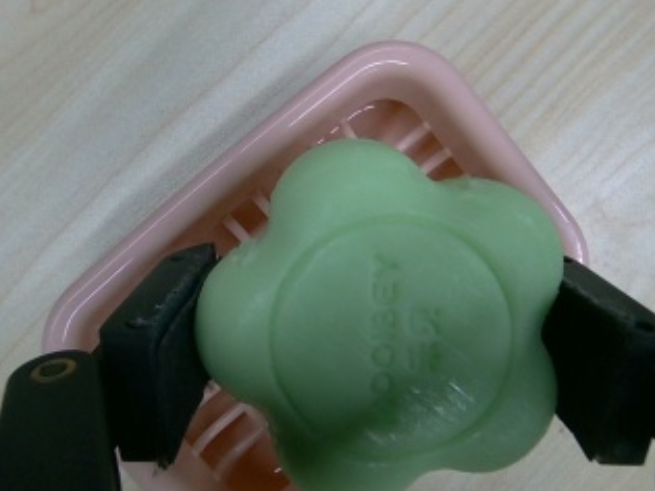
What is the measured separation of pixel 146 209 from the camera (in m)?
0.135

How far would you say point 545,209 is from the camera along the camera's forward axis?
0.113 meters

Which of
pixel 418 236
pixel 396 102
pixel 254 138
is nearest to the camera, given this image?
pixel 418 236

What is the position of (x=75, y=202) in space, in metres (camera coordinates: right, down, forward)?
(-0.075, -0.013, 0.134)

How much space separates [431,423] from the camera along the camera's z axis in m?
0.072

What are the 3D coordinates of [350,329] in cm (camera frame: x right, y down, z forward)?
(0.3, 1.3, 6.9)

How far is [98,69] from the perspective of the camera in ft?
0.434

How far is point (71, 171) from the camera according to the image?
0.133 meters

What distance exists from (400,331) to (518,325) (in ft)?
0.064

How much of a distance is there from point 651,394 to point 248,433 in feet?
0.316

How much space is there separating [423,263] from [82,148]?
11.3 centimetres

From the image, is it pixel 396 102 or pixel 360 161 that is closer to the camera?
pixel 360 161

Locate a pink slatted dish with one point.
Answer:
(142,267)

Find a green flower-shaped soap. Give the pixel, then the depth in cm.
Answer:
(383, 325), 6.9 cm

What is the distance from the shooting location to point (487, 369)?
0.234 feet

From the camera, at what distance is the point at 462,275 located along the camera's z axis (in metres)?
0.069

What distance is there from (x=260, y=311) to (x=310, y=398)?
16 mm

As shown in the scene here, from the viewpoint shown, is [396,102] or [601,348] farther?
[396,102]

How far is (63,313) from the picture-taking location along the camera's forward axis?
0.348 feet
